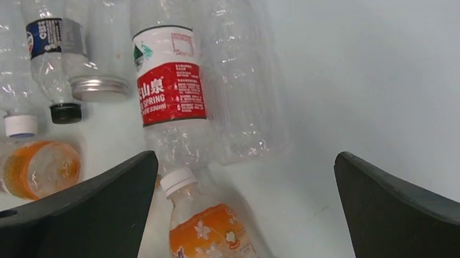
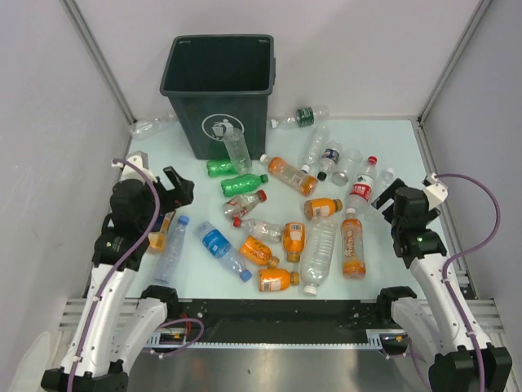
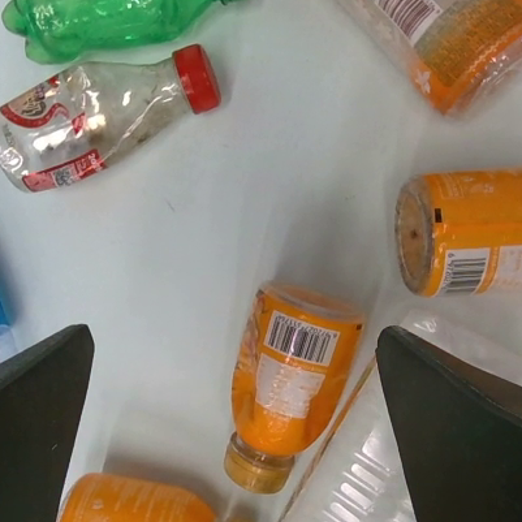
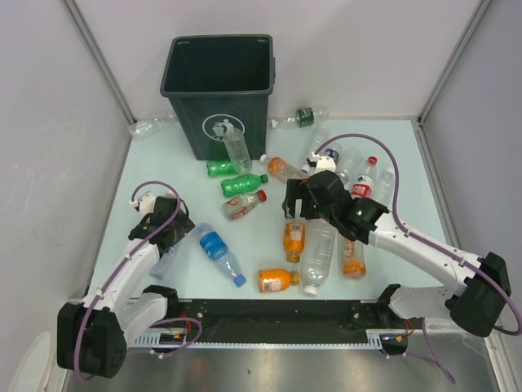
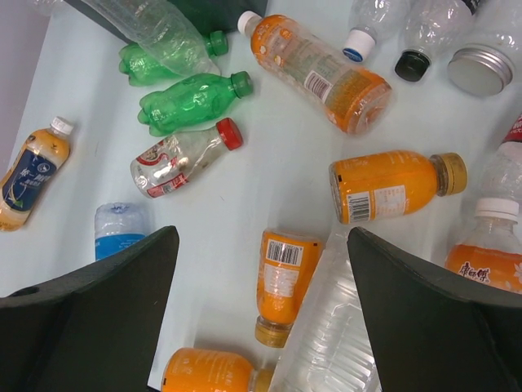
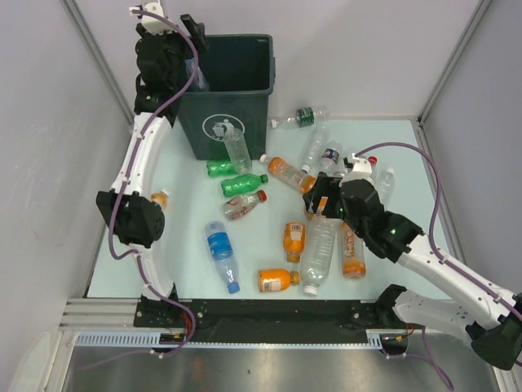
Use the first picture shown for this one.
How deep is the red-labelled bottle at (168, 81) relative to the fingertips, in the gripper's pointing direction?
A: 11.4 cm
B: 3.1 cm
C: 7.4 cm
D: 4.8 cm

A: 11.4 cm

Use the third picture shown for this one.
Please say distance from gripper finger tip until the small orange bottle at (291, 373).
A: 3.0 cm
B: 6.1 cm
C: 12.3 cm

C: 12.3 cm

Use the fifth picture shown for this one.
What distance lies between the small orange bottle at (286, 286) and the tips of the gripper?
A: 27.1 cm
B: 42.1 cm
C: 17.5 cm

C: 17.5 cm

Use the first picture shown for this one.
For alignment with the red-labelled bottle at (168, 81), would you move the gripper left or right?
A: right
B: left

B: left

